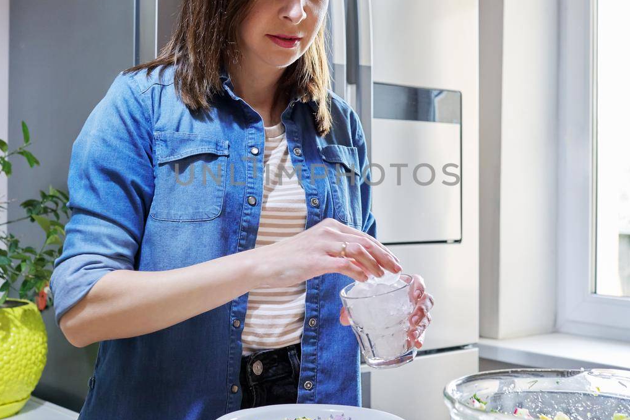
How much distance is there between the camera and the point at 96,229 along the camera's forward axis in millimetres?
1075

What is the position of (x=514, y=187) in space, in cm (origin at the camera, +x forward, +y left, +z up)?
(250, -59, 7)

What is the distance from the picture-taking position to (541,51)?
257 centimetres

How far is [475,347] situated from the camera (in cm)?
225

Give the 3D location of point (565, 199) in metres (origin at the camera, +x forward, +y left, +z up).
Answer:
(2.60, -0.78, 0.03)

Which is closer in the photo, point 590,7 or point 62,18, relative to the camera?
point 62,18

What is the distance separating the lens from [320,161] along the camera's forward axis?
132 centimetres

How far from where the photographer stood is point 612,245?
253cm

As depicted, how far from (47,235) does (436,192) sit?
3.10ft

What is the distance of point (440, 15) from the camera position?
2122 millimetres

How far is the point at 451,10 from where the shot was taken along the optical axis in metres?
2.15

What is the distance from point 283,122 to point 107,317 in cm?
43

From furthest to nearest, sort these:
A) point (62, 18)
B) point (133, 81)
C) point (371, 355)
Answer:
1. point (62, 18)
2. point (133, 81)
3. point (371, 355)

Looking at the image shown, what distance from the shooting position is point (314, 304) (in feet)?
4.14

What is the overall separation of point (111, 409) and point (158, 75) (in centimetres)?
49

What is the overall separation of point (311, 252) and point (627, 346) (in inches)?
65.9

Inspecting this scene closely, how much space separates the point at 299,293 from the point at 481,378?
1.49 feet

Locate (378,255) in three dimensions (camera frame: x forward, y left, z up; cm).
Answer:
(98, -7, -5)

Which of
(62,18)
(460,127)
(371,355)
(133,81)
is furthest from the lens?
(460,127)

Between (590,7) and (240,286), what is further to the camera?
(590,7)

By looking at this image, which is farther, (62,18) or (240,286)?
(62,18)

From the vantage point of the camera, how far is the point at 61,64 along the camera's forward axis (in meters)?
1.83

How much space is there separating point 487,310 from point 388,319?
63.5 inches
